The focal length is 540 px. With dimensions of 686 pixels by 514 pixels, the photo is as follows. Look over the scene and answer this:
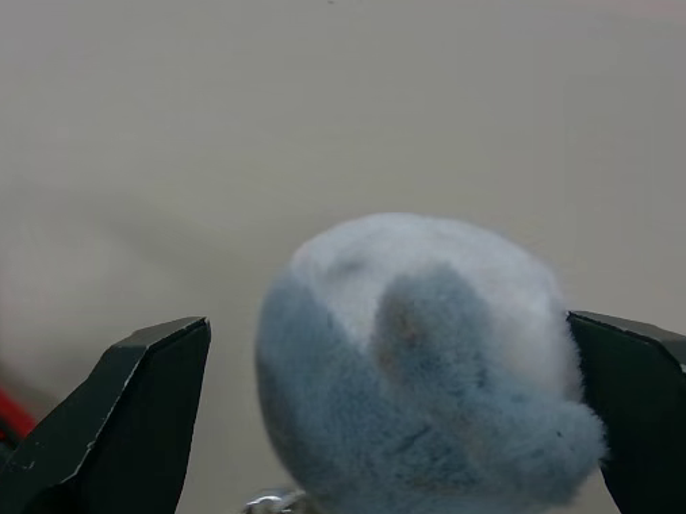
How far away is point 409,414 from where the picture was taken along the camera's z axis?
75 millimetres

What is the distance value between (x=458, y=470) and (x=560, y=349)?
0.096 feet

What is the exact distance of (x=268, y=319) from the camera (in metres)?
0.100

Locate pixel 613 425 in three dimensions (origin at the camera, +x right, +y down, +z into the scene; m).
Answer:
(0.041, 0.025, 0.081)

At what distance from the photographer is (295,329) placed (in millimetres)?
90

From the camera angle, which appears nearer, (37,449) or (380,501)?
(37,449)

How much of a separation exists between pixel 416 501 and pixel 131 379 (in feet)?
0.144

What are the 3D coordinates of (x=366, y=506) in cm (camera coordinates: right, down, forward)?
(0.4, 3.9, 8.2)

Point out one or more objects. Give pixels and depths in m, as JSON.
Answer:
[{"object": "fluffy grey-blue ball", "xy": [417, 372], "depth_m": 0.074}]

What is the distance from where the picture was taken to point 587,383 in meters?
0.089

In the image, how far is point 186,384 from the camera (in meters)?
0.091

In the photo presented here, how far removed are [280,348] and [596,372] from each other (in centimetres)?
5.2

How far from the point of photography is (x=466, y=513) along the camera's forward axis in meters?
0.076

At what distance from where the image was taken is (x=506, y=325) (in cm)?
8.5

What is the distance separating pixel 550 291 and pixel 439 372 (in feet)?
0.118

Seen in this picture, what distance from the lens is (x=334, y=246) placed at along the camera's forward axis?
0.098m

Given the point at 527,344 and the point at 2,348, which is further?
the point at 2,348

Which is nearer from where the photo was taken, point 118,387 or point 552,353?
point 118,387
